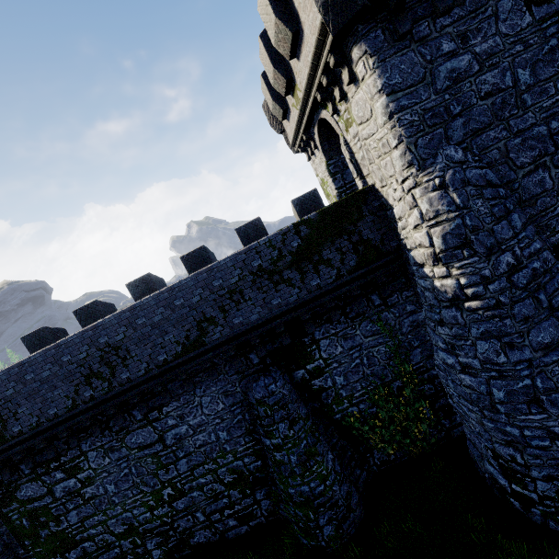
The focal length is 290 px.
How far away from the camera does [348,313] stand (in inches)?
430

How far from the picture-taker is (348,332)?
433 inches

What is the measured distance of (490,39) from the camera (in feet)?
22.6

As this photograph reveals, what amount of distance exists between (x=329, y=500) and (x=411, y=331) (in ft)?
21.2

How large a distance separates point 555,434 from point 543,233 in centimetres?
494

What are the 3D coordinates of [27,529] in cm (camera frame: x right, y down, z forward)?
(-1017, 1005, 1165)

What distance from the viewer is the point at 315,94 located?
9.84 meters

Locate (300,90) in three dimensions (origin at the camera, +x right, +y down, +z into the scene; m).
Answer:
(0.74, -6.90, 10.76)

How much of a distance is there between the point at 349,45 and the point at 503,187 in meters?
5.14

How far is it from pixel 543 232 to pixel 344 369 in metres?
7.23

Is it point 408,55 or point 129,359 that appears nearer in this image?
point 408,55

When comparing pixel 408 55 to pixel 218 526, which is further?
pixel 218 526

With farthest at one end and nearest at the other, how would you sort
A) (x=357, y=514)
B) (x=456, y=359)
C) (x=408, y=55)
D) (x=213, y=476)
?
(x=213, y=476) → (x=357, y=514) → (x=456, y=359) → (x=408, y=55)

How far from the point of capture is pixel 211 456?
11.5 meters

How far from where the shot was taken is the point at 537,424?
7.32 metres

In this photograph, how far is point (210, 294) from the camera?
33.1 ft

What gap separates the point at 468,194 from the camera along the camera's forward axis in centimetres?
691

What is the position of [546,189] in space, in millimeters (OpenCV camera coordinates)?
(6612, -2219, 7434)

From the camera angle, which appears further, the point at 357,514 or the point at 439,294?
the point at 357,514

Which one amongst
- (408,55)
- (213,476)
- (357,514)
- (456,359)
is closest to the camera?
(408,55)

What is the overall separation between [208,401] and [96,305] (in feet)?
25.4

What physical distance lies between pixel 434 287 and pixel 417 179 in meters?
2.85

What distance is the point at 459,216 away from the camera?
691 centimetres
